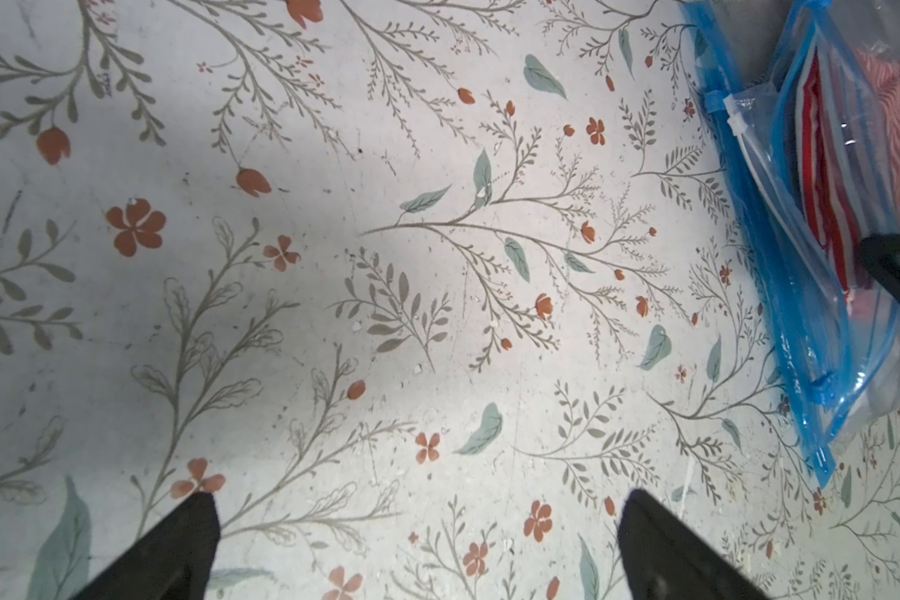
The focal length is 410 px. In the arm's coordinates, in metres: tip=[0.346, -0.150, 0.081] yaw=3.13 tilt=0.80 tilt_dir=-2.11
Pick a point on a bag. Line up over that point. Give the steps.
Bag: pixel (820, 320)
Where the gripper would land: (336, 459)
Error right in the image ~ 0.332 m
Error up in the image ~ 0.062 m
Image right, in the arm's axes = (cos(yaw), sin(yaw)) = (cos(3.13), sin(3.13)) = (-1.000, 0.012)
Image up, in the arm's axes = (-sin(yaw), cos(yaw)) = (-0.012, -1.000)
Move = error right * image right + error up * image up = 0.332 * (-1.000, 0.012) + 0.062 * (-0.012, -1.000) = (-0.333, -0.058) m
Goal = tip + move = (0.346, -0.150) + (-0.333, -0.058) = (0.013, -0.208) m
Length of the move = sqrt((-0.333)**2 + (-0.058)**2) = 0.338 m
Lined up already (within 0.02 m)? 0.338 >= 0.02, so no
